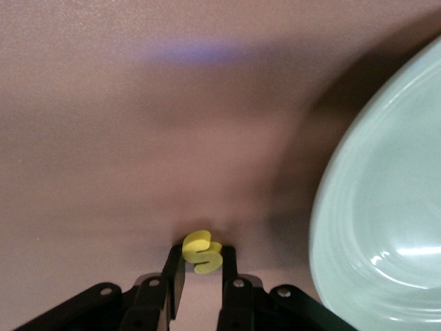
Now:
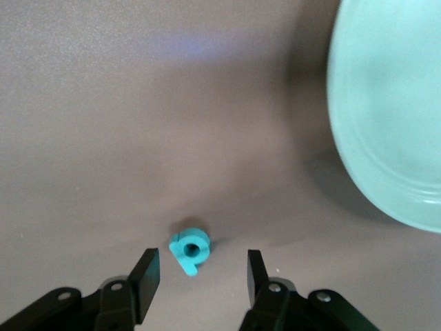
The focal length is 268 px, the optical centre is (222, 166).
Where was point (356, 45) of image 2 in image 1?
[353, 166]
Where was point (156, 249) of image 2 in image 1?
on the gripper
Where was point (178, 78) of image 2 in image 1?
[162, 158]
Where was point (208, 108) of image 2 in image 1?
[189, 192]
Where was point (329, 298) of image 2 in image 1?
on the gripper
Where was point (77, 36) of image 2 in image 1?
[60, 98]
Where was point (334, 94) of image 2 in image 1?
[318, 222]
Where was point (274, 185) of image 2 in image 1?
[244, 270]
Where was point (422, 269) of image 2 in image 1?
out of view
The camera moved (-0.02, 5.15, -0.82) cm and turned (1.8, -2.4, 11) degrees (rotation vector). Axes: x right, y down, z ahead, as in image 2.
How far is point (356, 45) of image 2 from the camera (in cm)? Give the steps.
In image 1: (353, 166)
Lens distortion: small
Without the rotation = (353, 166) rotated by (-1.8, 2.4, -11) degrees = (365, 148)
Parallax in y = 148 - 45 = 103 px
Pixels from centre = 148 - 166 = -18 px
Depth = (focal length * move down - pixels from centre * move ahead) / parallax = (268 * 5.15 - (-18) * (-0.82)) / 103 = (1380.2 - 14.76) / 103 = 1365.44 / 103 = 13.3 cm
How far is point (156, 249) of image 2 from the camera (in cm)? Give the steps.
In image 1: it moves with the camera, so can't triangulate
Depth ~ 15.6 cm
